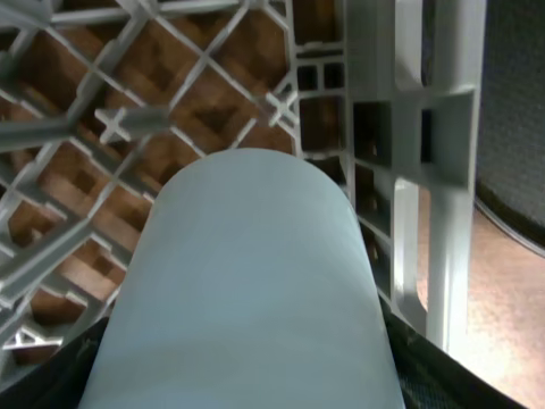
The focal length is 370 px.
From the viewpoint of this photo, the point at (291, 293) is 65 millimetres away.
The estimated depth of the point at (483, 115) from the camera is 215 millimetres.
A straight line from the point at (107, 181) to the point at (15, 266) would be 75 millimetres long.
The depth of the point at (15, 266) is 134 millimetres.
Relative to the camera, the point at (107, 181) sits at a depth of 199 millimetres.
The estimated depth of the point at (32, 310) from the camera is 218 millimetres.
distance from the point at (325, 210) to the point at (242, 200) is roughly 20 millimetres
